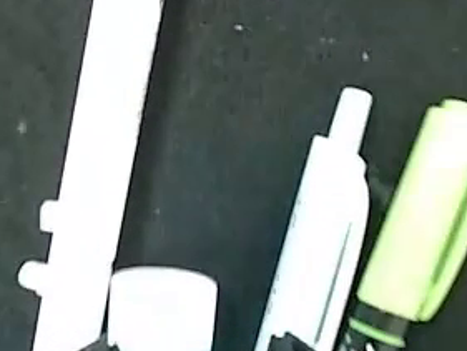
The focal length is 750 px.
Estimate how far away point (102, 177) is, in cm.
15.0
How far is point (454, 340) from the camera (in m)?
0.160
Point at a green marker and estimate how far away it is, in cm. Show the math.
Location: (439, 198)
Edges: (379, 232), (461, 264)
Span in pixels = sqrt((461 - 379)^2 + (264 - 232)^2) = 88 px
True span: about 1.7 cm
Depth = focal length * true span / span in pixels = 750 * 1.7 / 88 = 14.5 cm
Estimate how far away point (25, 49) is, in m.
0.148
